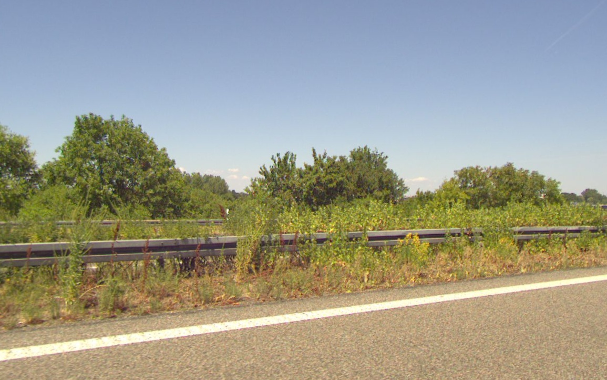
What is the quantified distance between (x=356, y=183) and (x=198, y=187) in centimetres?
1403

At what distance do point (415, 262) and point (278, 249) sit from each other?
269cm

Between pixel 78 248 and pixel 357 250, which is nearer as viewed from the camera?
pixel 78 248

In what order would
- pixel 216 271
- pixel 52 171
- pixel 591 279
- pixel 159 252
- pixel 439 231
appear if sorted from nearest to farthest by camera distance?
pixel 159 252, pixel 216 271, pixel 591 279, pixel 439 231, pixel 52 171

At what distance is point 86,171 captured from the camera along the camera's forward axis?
29918mm

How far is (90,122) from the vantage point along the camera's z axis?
107 ft

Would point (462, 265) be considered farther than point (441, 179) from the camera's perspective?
No

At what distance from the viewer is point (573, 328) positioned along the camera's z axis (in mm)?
6189

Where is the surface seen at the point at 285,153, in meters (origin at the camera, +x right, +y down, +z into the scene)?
(-1.53, -2.80, 42.31)

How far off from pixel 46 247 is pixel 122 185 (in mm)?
29988

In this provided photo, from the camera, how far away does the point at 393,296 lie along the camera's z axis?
7542 mm

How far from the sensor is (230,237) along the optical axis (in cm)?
868

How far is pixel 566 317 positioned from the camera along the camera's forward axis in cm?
677

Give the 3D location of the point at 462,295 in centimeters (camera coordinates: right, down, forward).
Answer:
(230, 148, 787)

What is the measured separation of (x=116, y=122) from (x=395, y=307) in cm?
3186

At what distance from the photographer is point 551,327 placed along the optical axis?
619 centimetres

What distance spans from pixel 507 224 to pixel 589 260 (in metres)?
1.94

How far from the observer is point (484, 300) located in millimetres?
7515

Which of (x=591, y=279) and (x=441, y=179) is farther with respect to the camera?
(x=441, y=179)

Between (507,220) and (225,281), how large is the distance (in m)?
7.90

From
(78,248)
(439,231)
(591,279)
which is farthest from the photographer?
(439,231)

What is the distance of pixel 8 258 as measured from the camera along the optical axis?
6538mm

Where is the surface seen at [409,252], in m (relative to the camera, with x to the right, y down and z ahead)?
(1.93, 1.10, 9.81)
